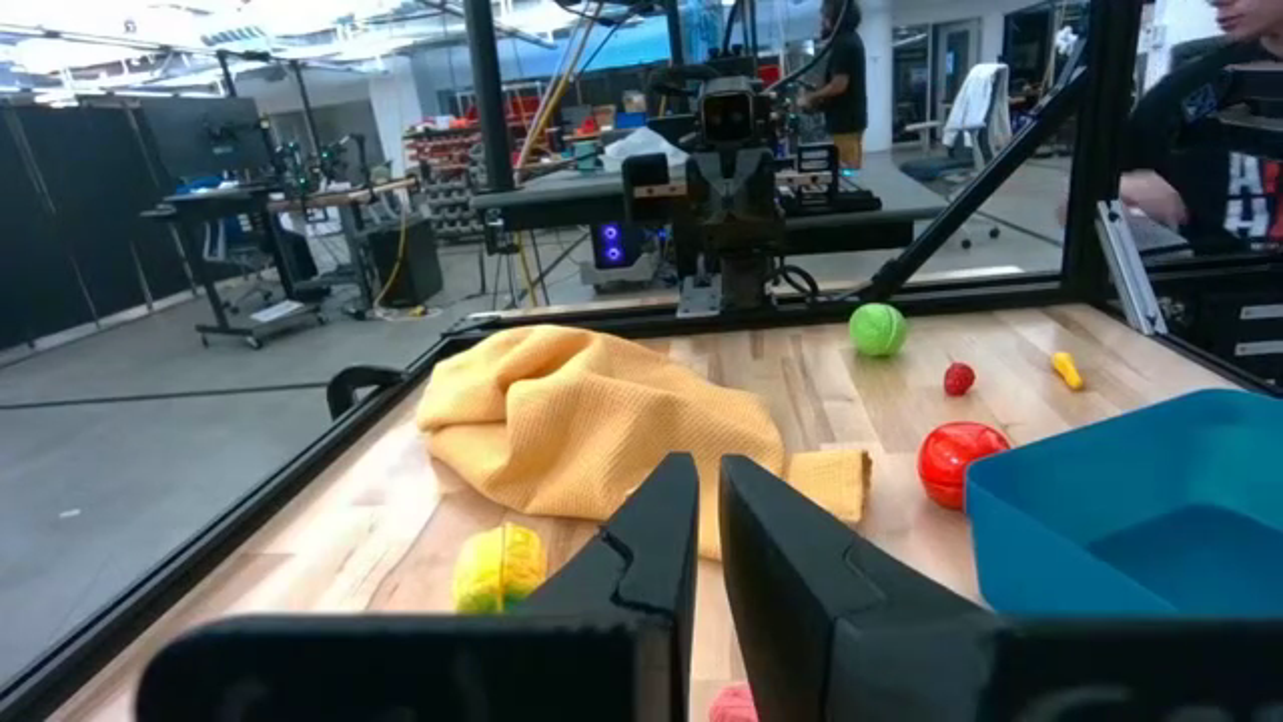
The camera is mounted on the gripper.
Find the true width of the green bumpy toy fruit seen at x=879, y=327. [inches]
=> 2.0 inches
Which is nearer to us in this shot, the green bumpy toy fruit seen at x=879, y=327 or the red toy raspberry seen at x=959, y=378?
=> The red toy raspberry
